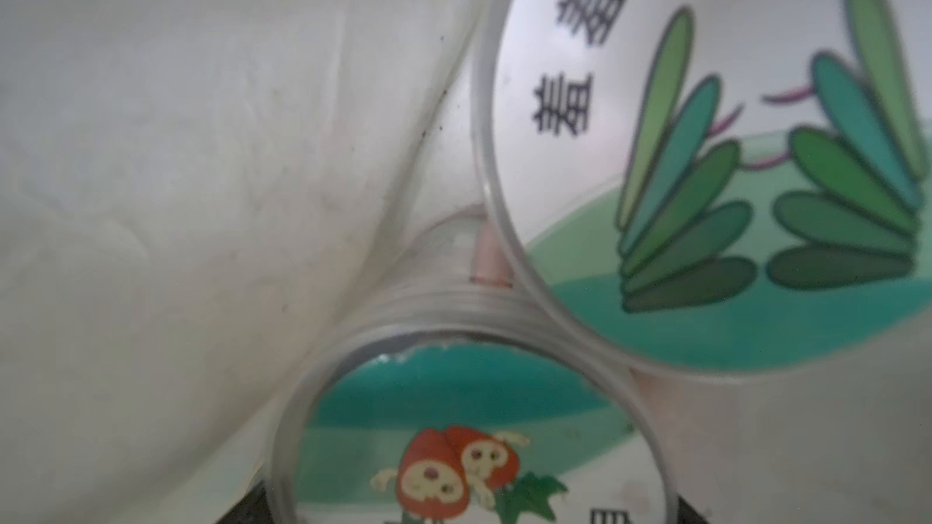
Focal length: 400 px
Seen from the camera, does reaching the red-pictured jar at [472, 478] from its left put the hand between the leaf-lidded jar at [760, 142] and the red-pictured jar at [472, 478]?
(a) no
(b) yes
a
With col = int(2 * x / width), which index would the leaf-lidded jar at [760, 142] get, column 0 or column 1?
(a) column 0
(b) column 1
b
